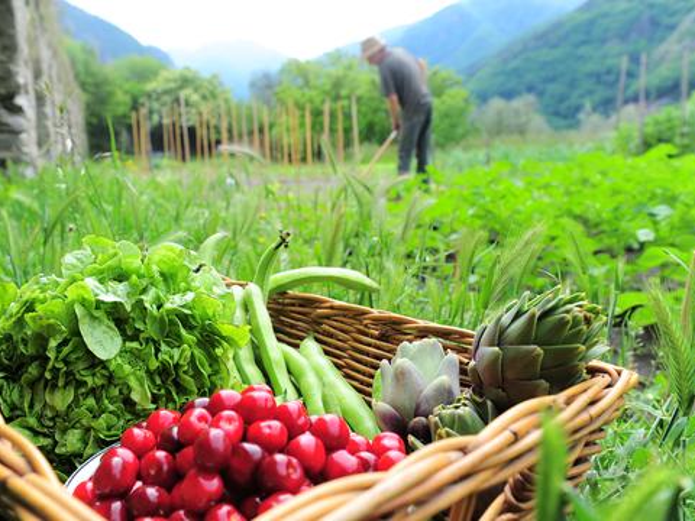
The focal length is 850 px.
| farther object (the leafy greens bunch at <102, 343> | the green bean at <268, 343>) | The green bean |
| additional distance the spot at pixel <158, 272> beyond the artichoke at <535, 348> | 5.0 inches |
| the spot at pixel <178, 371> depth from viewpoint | 29.2 inches |
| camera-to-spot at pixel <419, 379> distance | 28.7 inches |
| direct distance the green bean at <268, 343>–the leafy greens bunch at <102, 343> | 7.8 inches |
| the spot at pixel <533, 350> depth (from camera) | 25.2 inches |
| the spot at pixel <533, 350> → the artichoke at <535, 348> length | 0.1 inches |
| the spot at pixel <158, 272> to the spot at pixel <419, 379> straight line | 9.8 inches |
